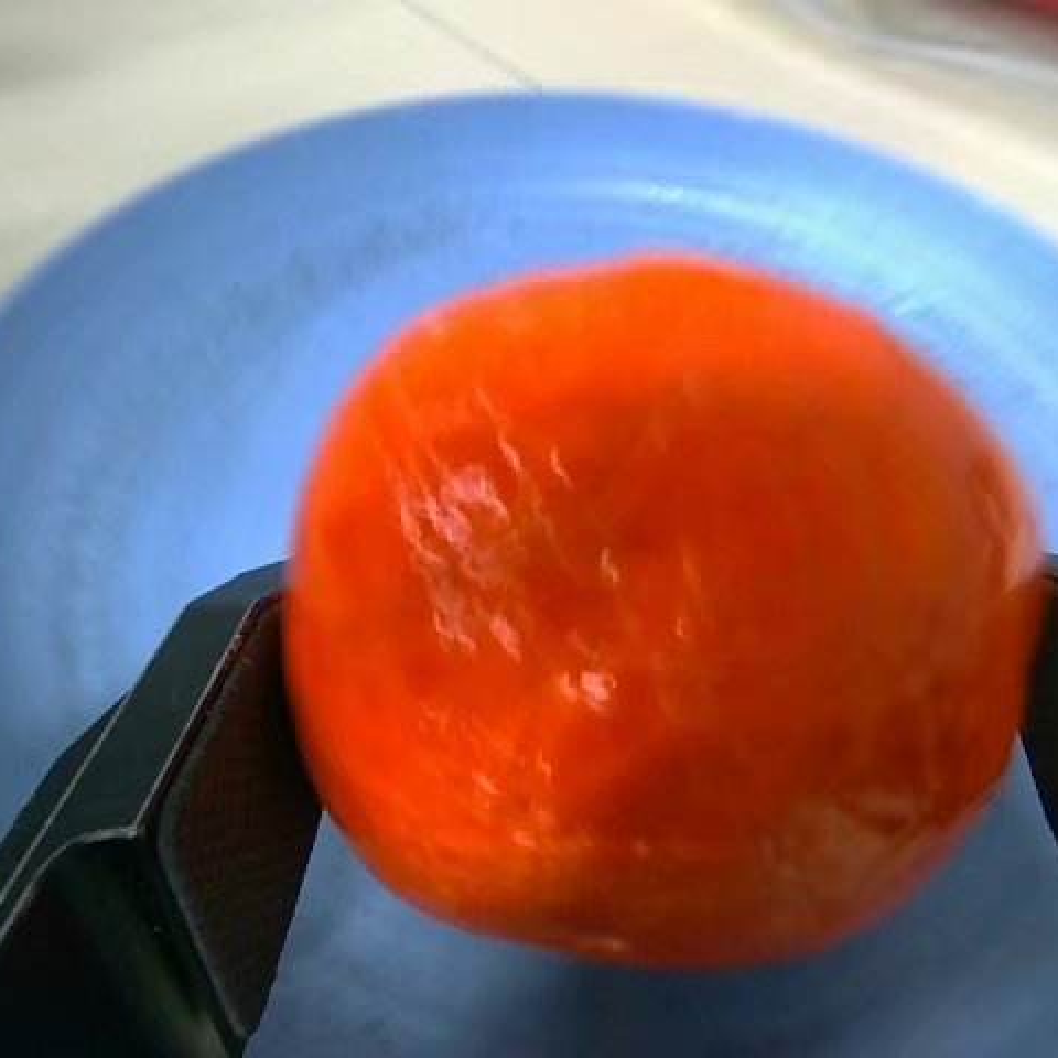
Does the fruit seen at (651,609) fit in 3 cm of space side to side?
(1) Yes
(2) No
2
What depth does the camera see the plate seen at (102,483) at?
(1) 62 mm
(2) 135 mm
2
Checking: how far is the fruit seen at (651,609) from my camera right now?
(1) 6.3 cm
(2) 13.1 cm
1
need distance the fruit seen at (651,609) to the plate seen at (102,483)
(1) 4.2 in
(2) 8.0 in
1
